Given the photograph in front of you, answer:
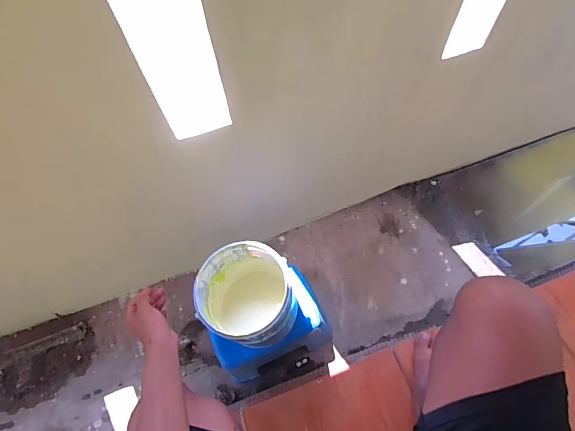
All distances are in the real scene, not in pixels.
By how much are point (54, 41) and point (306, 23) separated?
50.5 cm

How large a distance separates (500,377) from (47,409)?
0.980m

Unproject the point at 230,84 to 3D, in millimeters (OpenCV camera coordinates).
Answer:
(-89, -205, 561)

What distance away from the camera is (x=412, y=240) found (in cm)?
100.3

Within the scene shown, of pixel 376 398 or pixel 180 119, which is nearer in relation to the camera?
pixel 180 119

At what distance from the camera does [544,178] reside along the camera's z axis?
1.127 m

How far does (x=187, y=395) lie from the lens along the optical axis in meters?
0.585

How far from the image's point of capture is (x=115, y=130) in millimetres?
850

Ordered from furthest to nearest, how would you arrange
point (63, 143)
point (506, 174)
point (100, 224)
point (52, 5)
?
point (506, 174)
point (100, 224)
point (63, 143)
point (52, 5)

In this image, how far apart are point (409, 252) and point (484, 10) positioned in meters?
0.584

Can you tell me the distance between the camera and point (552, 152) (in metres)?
1.124

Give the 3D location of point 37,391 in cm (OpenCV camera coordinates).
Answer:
(-61.8, 43.4, 89.0)

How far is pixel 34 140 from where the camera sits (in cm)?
73.0

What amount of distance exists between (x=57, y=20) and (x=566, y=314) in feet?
4.342

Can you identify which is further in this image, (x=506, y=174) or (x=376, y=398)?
(x=506, y=174)

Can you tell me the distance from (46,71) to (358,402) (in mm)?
956

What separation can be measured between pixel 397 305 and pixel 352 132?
0.468m

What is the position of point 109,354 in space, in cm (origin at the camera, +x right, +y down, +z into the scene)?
(-45.8, 35.7, 92.7)

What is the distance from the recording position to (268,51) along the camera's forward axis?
1.752ft

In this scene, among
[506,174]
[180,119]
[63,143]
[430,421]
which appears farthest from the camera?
[506,174]

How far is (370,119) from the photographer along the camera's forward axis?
762 millimetres

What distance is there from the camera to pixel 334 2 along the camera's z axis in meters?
0.507

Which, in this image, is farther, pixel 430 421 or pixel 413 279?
pixel 413 279
